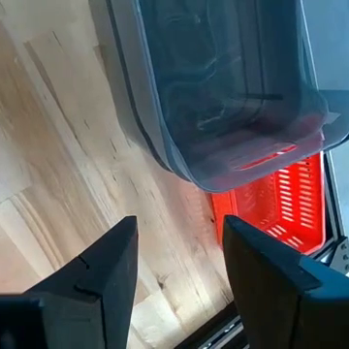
Give me the fingertip distance to the grey baskets at (226, 88).
A. 12.6 centimeters B. 23.5 centimeters
=> B
